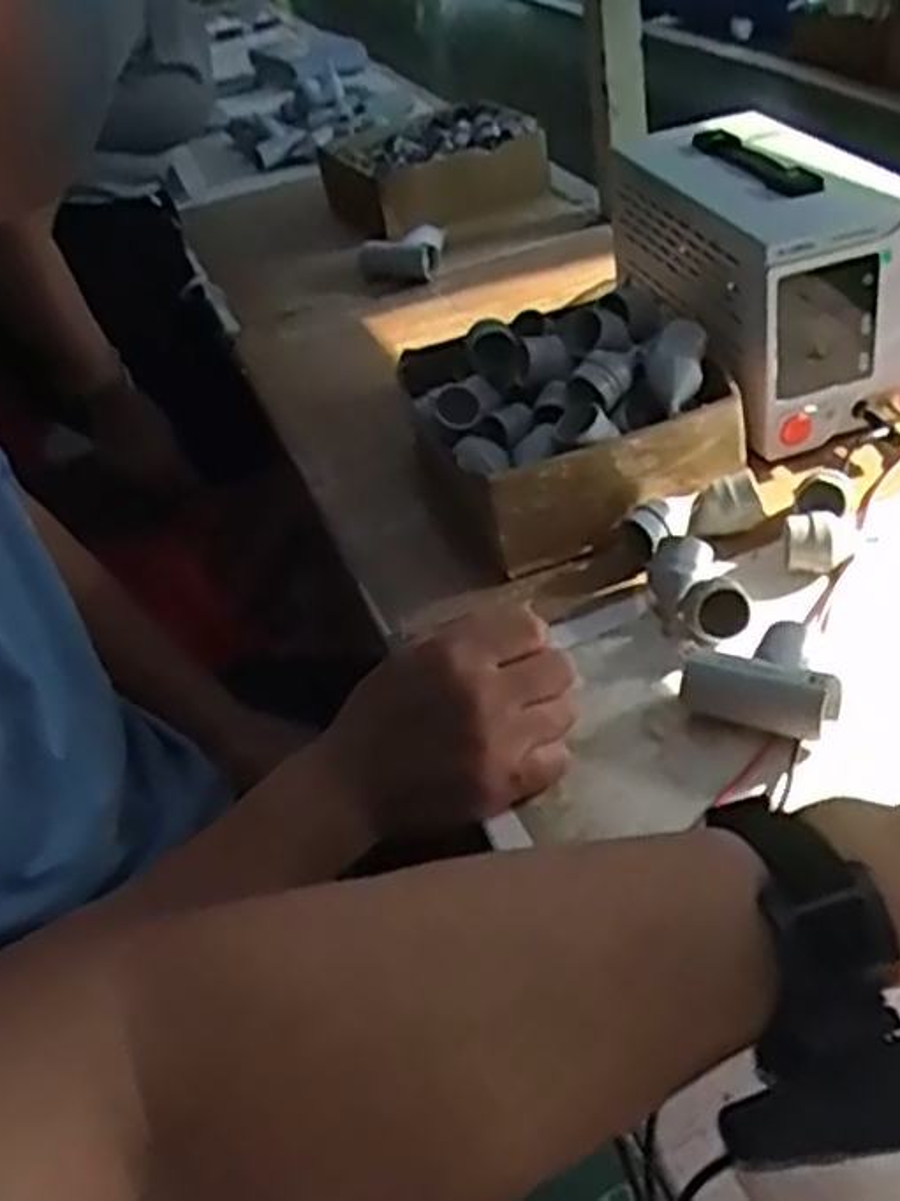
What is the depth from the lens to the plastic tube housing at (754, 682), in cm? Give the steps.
Opposite edges: (680, 682), (841, 682)
Actual size across the view: about 8.0 cm
Apparent size = 841 - 680 = 161 px
Focal length: about 1110 px
Depth = focal length * actual size / apparent size = 1110 * 8.0 / 161 = 55.2 cm
